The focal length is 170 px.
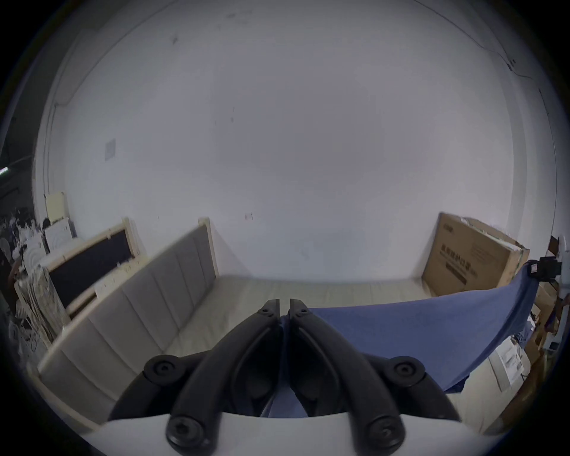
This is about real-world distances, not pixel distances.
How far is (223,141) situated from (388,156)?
35.37 inches

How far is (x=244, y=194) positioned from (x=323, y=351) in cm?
90.4

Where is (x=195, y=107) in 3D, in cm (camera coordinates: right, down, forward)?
(-52.5, -71.3, 73.0)

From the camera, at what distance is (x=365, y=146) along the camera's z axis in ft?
2.462

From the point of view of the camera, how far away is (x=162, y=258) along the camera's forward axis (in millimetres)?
562

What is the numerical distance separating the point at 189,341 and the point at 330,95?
1348mm

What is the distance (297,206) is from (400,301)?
0.817 metres

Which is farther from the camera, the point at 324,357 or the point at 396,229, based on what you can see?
the point at 396,229

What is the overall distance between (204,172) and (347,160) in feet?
2.594

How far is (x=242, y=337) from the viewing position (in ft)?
0.214

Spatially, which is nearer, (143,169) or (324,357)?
(324,357)

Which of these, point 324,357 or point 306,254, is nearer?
point 324,357

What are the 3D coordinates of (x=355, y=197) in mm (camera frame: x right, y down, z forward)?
(378, -166, 850)

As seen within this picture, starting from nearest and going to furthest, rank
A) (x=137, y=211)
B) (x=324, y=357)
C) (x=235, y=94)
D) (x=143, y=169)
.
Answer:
1. (x=324, y=357)
2. (x=235, y=94)
3. (x=143, y=169)
4. (x=137, y=211)

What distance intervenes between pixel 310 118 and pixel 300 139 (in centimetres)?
12.8

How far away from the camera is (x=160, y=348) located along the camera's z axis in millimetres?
441

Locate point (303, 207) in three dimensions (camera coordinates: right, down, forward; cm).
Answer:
(9.7, -11.4, 89.2)

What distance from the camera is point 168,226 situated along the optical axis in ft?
3.313

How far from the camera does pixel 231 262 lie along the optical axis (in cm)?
104.9

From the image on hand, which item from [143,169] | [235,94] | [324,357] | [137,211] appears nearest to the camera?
[324,357]

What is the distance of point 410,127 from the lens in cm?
67.0

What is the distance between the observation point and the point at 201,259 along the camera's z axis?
85.3 cm

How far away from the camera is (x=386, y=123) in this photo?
68.7cm
